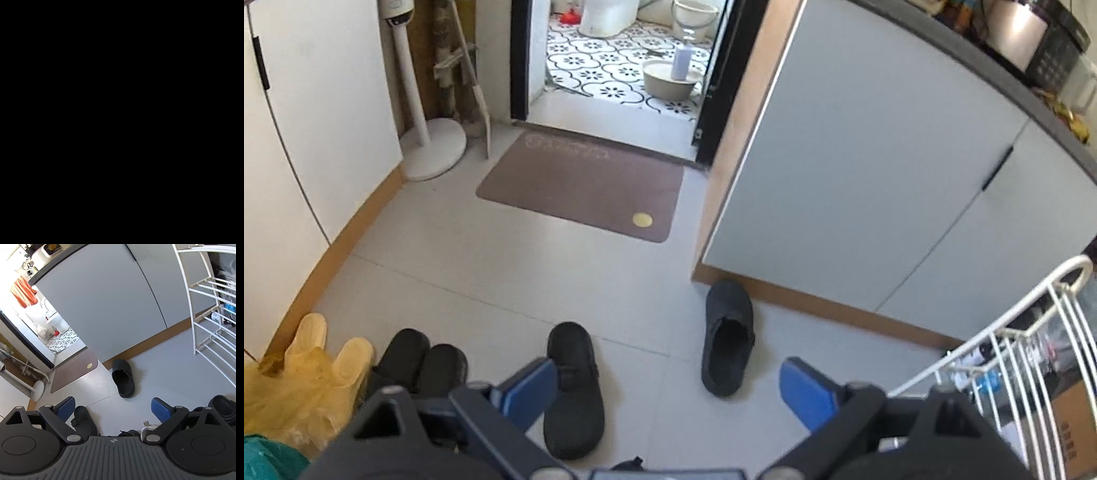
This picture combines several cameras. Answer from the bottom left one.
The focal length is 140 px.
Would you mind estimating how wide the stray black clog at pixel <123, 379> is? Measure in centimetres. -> 11.0 cm
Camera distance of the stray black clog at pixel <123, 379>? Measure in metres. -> 0.774 m
